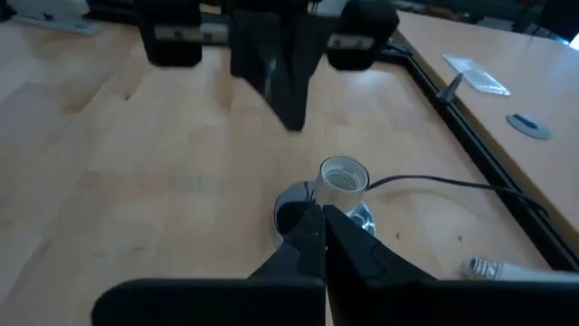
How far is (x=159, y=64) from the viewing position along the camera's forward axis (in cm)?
22.2

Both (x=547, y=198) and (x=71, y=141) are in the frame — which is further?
(x=547, y=198)

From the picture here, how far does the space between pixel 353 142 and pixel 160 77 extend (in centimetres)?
29.2

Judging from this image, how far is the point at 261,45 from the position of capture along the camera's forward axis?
0.193 meters

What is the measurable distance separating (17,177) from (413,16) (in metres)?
1.022

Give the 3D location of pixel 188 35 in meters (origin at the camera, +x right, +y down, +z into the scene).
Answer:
(-0.072, -0.089, 0.202)

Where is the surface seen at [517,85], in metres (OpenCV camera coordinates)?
(0.489, -0.171, 0.633)

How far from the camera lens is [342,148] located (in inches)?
14.77

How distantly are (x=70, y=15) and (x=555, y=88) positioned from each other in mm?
986

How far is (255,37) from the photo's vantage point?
19.2cm

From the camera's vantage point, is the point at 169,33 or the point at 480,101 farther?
the point at 480,101

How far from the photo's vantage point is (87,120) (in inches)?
13.14

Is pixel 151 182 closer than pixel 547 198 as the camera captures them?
Yes

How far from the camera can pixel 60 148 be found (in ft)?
0.976

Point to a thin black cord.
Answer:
(435,178)

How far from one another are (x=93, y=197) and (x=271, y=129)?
0.206 meters

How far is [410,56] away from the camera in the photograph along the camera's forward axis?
1.997 ft

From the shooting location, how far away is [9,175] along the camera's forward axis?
0.266m
